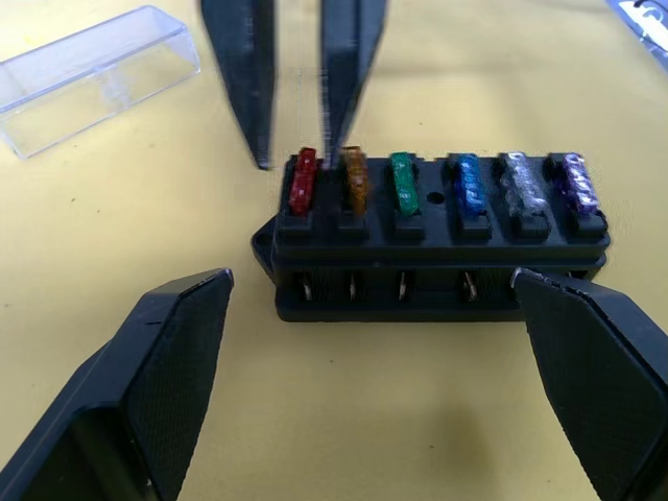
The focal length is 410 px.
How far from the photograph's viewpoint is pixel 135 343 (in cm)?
6.4

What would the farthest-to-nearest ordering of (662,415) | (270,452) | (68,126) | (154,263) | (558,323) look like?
1. (68,126)
2. (154,263)
3. (270,452)
4. (558,323)
5. (662,415)

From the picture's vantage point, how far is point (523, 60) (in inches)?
8.34

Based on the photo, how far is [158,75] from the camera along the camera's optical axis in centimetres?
20.5

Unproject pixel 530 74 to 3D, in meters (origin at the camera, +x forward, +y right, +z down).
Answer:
(0.204, 0.100, -0.088)

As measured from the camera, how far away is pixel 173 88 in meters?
0.20

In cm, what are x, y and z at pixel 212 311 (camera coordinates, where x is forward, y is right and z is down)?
(8.8, -2.5, 1.3)

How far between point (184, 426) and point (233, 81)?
78 millimetres

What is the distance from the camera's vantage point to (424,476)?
99 millimetres

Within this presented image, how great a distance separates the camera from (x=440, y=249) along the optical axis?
11.1cm

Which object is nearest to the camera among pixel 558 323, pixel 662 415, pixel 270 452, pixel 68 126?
pixel 662 415

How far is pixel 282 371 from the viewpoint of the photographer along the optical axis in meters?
0.12

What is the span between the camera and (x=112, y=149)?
0.576ft

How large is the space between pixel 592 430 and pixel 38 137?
0.22 metres

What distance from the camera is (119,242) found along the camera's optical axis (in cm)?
14.7

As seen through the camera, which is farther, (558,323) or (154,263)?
(154,263)

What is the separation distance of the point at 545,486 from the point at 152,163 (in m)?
0.17

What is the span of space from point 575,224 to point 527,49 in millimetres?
154

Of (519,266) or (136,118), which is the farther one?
(136,118)

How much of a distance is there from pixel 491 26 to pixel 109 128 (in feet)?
0.69

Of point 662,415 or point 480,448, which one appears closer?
point 662,415

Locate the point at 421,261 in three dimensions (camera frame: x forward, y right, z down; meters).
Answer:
(0.114, 0.025, 0.003)

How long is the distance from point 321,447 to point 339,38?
0.10m
